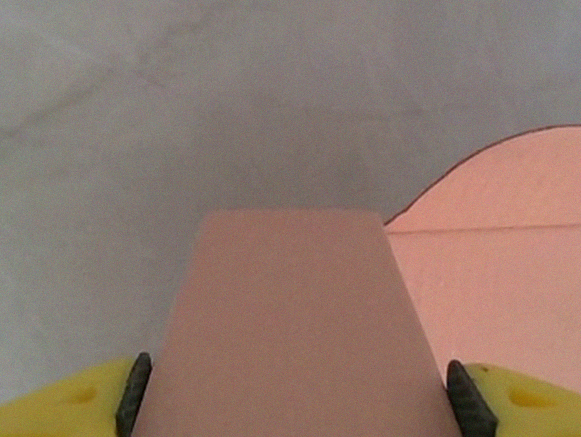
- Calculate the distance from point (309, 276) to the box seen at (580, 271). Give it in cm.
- 9.2 centimetres.
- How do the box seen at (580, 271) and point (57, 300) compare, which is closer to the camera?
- The box seen at (580, 271).
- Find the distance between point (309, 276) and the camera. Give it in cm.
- 11.1 centimetres.
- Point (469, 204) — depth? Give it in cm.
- 15.5 centimetres.
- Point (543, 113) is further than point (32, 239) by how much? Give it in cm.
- 7.8 centimetres.
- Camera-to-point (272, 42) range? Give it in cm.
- 22.0 centimetres.
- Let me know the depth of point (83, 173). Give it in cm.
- 20.2 centimetres.
